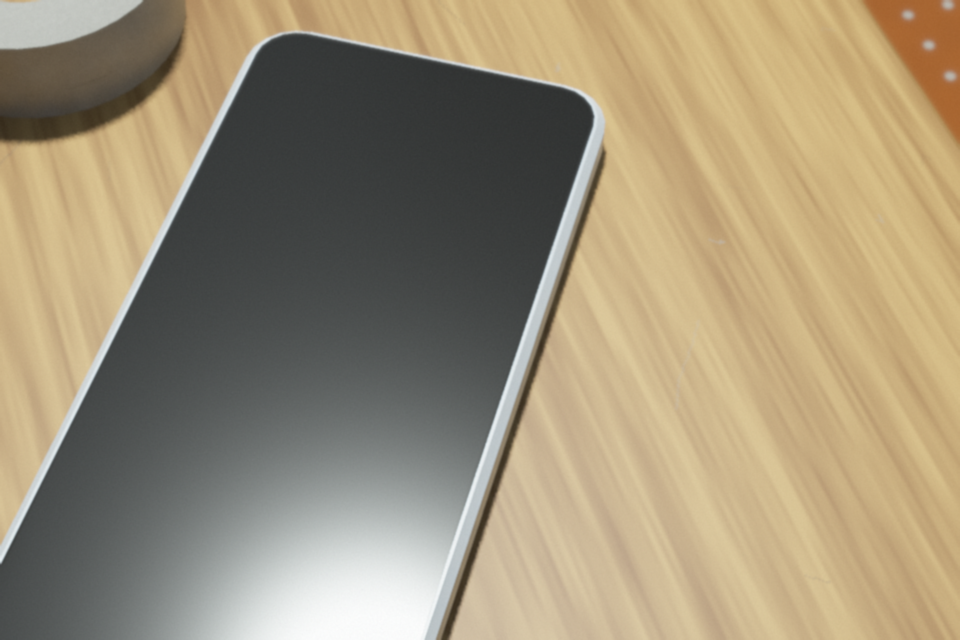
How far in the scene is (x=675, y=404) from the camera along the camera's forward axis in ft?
1.07

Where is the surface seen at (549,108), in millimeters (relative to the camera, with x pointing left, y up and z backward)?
(-13, 40, -358)

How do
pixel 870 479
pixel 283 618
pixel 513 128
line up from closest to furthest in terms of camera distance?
pixel 283 618 < pixel 870 479 < pixel 513 128

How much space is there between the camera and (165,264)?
33.5 centimetres

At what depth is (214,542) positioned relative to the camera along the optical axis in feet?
0.99

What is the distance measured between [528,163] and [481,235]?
0.064ft

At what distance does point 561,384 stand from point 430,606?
54mm

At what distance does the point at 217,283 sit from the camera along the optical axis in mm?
332

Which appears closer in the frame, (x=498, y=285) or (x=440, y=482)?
(x=440, y=482)

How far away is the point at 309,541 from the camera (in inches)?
11.84

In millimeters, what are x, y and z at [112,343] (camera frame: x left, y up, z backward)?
(64, -4, -324)

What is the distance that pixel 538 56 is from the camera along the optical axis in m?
0.38

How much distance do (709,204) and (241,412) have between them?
0.327 feet

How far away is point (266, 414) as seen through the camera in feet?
1.03

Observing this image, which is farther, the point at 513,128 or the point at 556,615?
the point at 513,128

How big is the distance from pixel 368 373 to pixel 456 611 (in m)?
0.04

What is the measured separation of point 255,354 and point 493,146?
64mm

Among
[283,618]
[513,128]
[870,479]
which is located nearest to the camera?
[283,618]

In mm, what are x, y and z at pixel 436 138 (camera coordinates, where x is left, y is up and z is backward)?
(8, 34, -353)

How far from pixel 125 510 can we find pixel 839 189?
14.8 cm

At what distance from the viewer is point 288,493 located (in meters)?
0.31

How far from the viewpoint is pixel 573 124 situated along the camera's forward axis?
0.35 metres

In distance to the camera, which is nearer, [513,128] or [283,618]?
[283,618]
